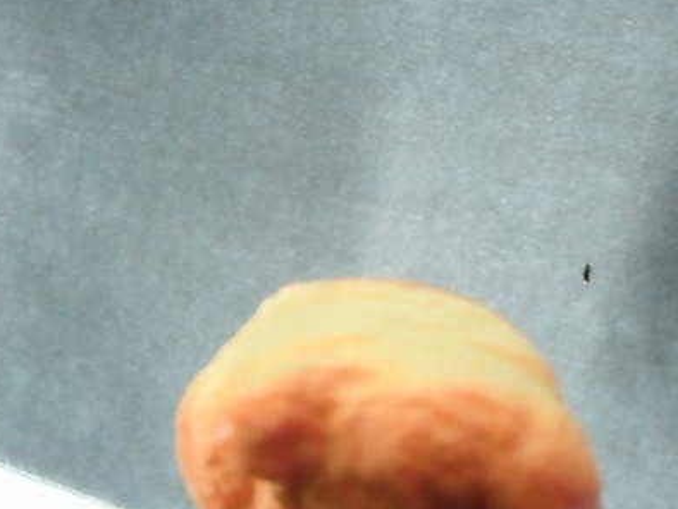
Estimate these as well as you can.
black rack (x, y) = No black rack in this image
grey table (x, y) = (327, 112)
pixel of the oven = Not in view
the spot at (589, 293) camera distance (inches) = 9.9
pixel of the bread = (388, 456)
